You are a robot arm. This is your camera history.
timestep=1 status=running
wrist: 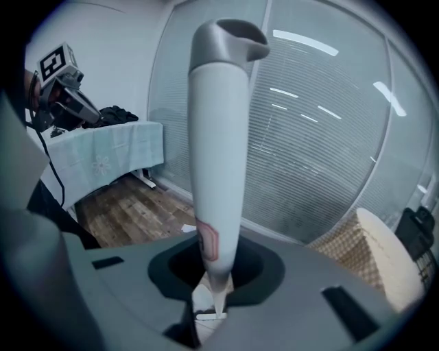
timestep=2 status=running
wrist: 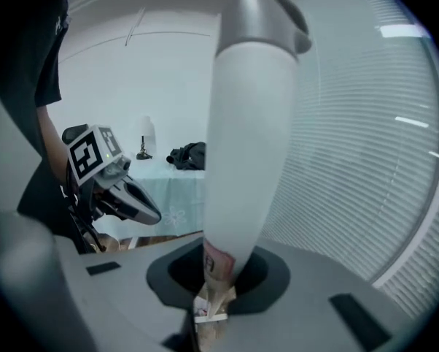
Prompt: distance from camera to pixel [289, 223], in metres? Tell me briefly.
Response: Approximately 0.555 metres.

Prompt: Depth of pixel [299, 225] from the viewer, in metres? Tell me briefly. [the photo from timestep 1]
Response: Approximately 0.760 metres.

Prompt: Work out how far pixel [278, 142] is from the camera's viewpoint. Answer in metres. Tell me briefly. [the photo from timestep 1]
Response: Approximately 0.620 metres.

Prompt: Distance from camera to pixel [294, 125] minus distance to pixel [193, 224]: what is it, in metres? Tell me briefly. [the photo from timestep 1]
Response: Approximately -0.356 metres.

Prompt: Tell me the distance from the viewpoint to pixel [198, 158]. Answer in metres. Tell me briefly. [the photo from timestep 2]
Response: It's roughly 0.725 metres from the lens.

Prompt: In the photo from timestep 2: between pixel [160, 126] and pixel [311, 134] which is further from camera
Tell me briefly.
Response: Farther: pixel [160, 126]

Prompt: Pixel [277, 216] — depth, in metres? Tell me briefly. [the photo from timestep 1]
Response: It's about 0.827 metres away.

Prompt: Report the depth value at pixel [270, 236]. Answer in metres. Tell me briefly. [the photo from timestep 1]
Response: 0.892 metres or so.

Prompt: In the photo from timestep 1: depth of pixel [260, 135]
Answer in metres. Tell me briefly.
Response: I'd estimate 0.650 metres.

